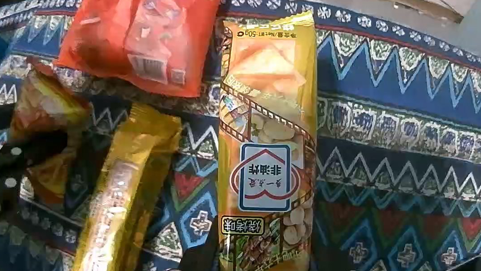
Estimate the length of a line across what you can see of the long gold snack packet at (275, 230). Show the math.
True size ≈ 3.1 cm
Edge pixels: (219, 229), (311, 232)
Size in the image = √((311 - 219)² + (232 - 229)²) = 92 px
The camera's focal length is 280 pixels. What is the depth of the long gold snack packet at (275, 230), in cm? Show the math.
Distance = focal length · true size / size in the image = 280 · 3.1 / 92 = 9.4 cm
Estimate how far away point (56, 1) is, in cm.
20.1
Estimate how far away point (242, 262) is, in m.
0.088
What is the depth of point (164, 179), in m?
0.182
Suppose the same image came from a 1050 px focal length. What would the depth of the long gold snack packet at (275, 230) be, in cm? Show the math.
Distance = focal length · true size / size in the image = 1050 · 3.1 / 92 = 35.4 cm
